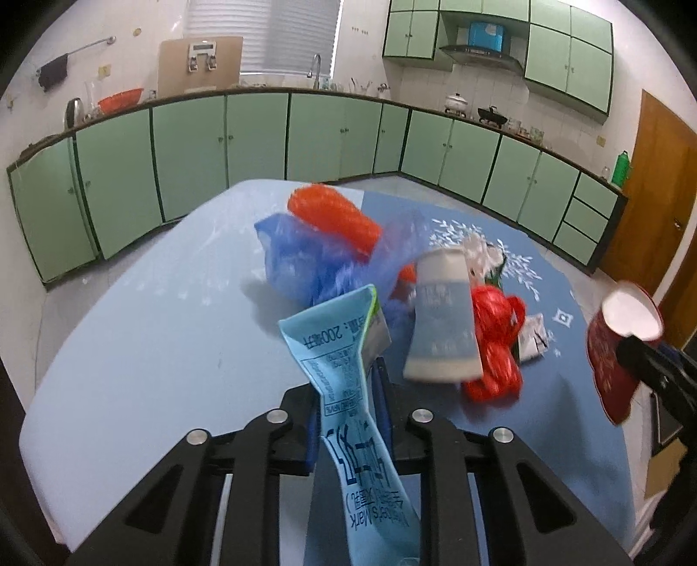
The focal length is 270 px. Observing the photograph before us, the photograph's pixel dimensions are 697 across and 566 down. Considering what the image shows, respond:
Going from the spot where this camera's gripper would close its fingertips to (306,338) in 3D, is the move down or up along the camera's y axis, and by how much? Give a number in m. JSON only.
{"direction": "up", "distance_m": 0.020}

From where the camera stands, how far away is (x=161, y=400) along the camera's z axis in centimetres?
13.5

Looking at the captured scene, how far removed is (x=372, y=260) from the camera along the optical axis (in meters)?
0.146

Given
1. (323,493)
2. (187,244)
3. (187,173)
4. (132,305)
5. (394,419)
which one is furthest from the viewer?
(187,173)

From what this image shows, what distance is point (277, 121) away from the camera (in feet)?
4.417

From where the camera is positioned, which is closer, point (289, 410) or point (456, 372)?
point (289, 410)

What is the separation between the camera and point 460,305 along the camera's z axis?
0.137 metres

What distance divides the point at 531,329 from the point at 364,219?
17.4 centimetres

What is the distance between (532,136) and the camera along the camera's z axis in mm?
1480

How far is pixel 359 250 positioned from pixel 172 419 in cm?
17.4

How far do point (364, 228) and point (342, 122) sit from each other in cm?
193.0

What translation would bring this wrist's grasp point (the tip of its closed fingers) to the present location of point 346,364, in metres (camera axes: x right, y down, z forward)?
(0.000, -0.011, -0.038)

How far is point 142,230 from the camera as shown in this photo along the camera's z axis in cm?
109.7

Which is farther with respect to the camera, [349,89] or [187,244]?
[349,89]

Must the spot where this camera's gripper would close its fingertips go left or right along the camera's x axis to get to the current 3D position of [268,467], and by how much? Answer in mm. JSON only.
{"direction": "left", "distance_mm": 21}

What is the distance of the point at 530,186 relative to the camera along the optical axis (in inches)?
63.97

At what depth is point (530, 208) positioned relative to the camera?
5.570ft

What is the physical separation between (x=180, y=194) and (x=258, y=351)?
1474 millimetres

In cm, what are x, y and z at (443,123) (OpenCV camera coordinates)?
(84.1, -153.5, 190.1)

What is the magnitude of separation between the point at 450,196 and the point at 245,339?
7.987 ft

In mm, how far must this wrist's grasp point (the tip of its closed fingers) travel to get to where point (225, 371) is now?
92

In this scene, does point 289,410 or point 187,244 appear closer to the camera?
point 289,410

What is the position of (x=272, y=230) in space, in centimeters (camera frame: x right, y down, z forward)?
(-5.7, -4.9, 18.9)

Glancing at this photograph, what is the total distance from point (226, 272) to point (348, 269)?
0.136 metres

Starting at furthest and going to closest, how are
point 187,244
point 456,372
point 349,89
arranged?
point 349,89 > point 187,244 > point 456,372

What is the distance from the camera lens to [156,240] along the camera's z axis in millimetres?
1174

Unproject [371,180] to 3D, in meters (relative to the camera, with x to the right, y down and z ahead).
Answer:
(0.202, -1.031, 2.207)
